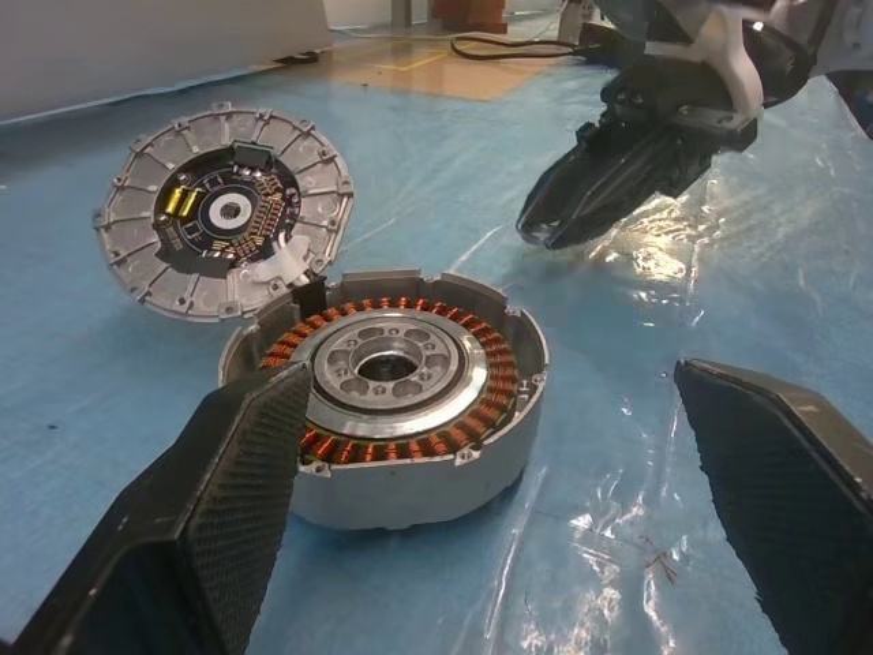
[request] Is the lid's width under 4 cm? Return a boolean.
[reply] false
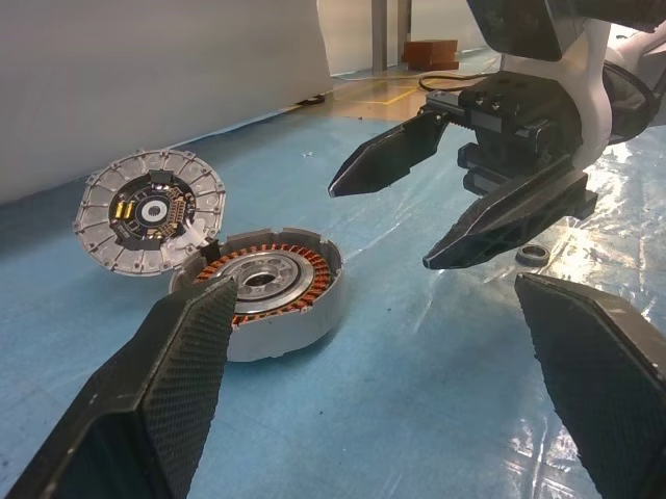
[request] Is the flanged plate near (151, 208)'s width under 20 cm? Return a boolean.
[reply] true
